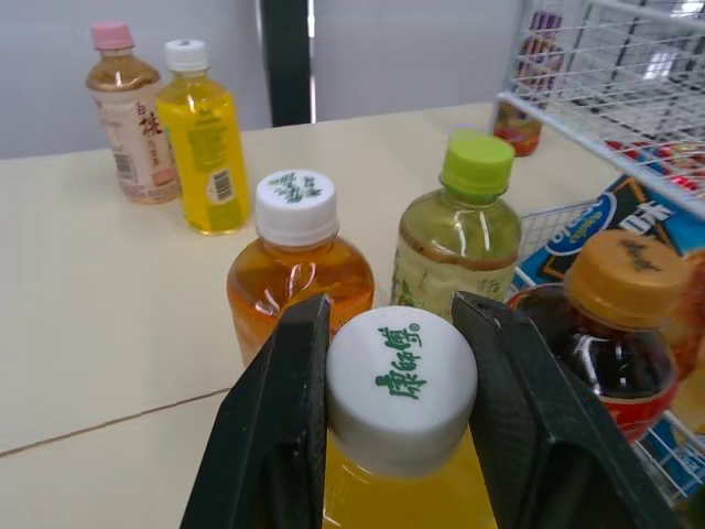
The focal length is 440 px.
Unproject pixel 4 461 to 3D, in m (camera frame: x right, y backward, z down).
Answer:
(-0.186, -0.228, 0.104)

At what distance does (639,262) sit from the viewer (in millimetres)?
129

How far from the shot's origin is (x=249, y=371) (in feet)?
0.24

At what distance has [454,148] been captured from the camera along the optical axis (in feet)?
0.62

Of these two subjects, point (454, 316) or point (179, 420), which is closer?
point (454, 316)

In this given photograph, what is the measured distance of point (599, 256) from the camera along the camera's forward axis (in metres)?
0.13

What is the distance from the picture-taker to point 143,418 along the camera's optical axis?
9.87 inches

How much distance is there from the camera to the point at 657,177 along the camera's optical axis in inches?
7.04

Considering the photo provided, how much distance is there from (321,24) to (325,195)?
0.65 m

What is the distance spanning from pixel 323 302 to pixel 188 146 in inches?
11.49

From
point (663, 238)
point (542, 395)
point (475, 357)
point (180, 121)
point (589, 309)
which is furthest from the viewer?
point (180, 121)

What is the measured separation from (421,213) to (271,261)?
80 mm

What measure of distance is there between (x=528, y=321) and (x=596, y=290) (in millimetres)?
67

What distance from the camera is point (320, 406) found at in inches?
2.91

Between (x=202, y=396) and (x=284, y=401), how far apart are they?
8.88 inches

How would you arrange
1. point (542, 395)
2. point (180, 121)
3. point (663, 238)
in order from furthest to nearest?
point (180, 121), point (663, 238), point (542, 395)

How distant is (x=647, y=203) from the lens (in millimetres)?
252

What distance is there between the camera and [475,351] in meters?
0.09

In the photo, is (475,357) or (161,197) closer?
(475,357)

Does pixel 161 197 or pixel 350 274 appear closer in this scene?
pixel 350 274

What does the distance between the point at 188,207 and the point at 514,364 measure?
361 mm

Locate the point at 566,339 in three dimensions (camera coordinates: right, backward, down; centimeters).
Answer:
(7.1, -14.4, 2.5)

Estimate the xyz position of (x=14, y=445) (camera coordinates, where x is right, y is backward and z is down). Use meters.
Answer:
(-0.186, -0.234, 0.099)
